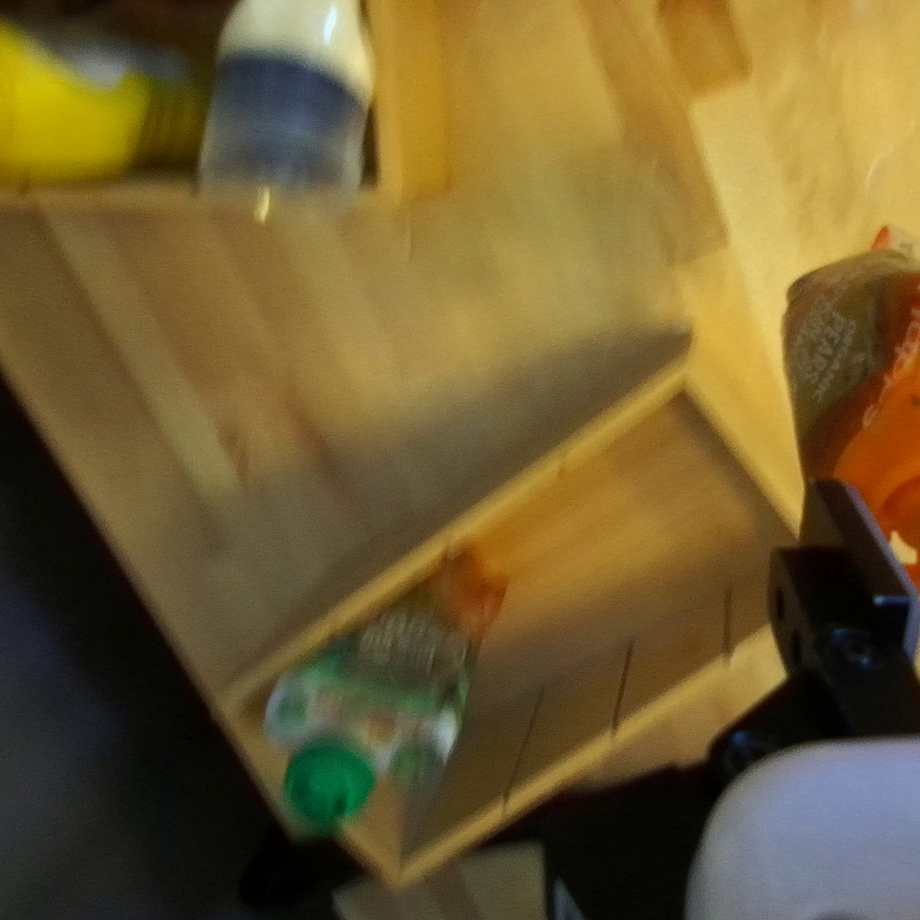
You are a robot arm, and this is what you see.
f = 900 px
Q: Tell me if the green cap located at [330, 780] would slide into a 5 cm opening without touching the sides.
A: Yes
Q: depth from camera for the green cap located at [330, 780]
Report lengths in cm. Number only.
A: 33
